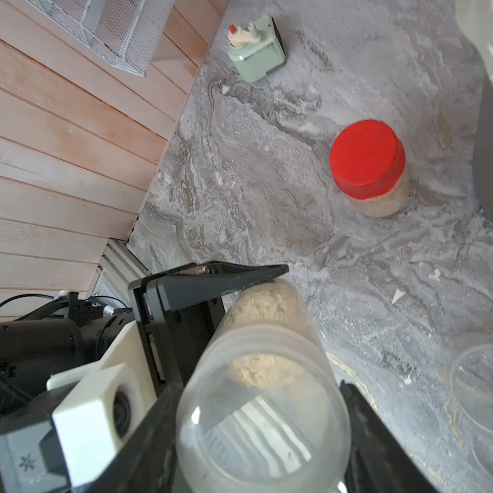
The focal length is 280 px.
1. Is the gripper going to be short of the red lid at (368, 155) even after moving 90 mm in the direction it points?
Yes
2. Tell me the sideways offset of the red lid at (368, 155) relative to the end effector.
98 mm right
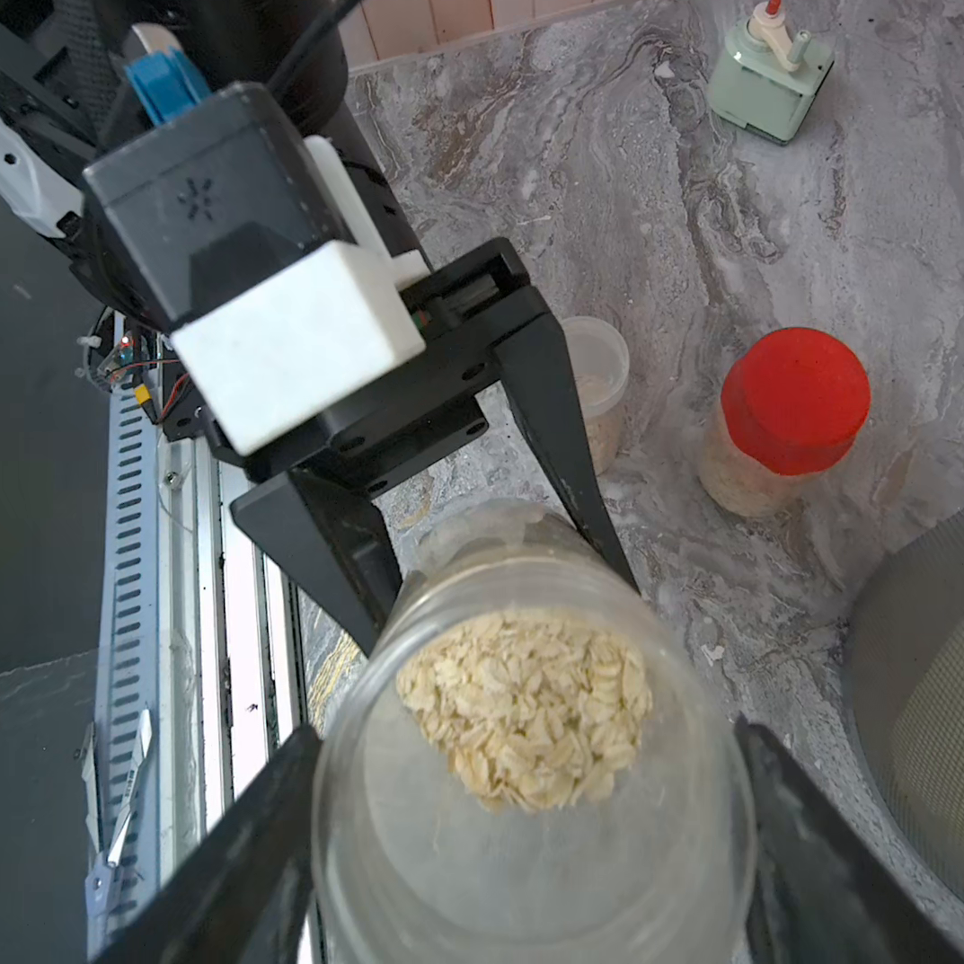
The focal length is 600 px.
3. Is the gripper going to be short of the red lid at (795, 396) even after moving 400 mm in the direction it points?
No
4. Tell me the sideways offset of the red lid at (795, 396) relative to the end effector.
130 mm right
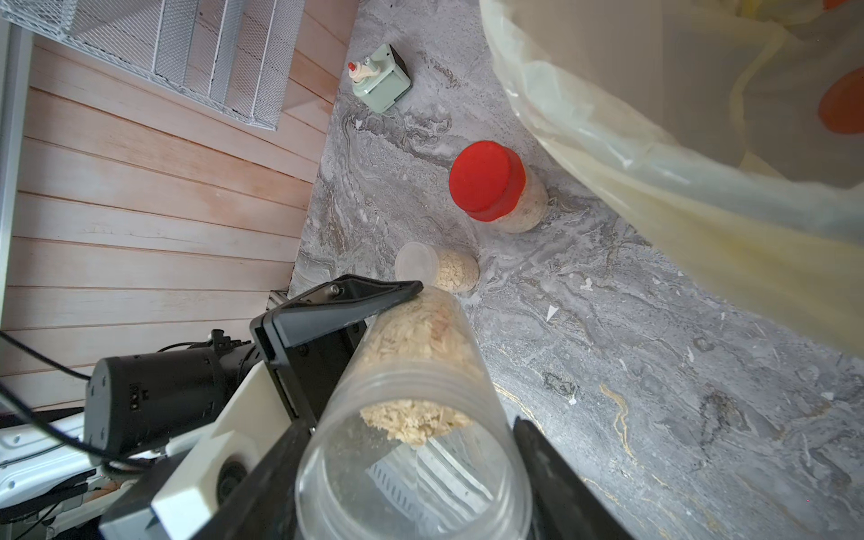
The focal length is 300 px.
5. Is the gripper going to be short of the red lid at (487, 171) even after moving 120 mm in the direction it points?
Yes
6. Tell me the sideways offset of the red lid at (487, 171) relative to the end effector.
66 mm right
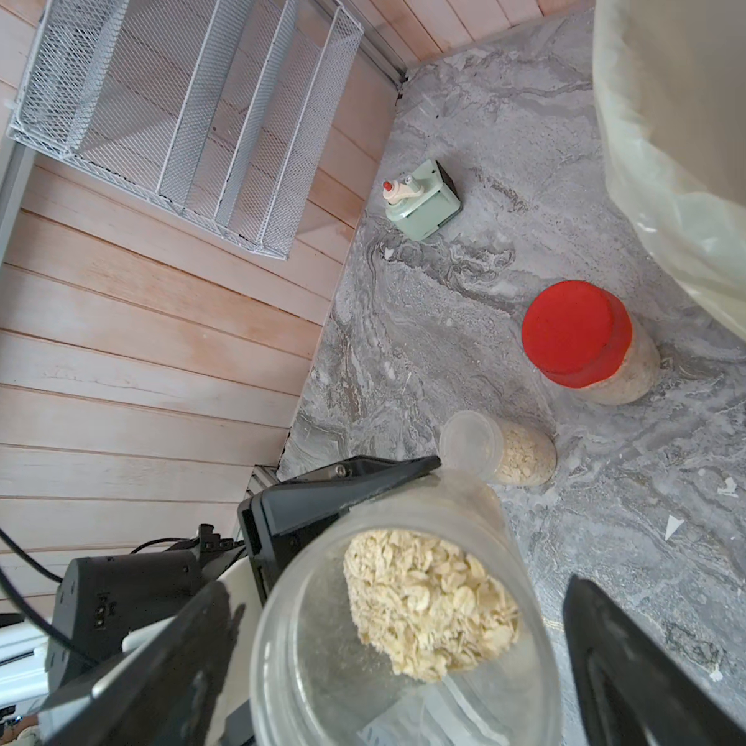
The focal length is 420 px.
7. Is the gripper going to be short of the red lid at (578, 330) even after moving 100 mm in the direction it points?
Yes
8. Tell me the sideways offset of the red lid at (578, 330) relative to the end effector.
117 mm right
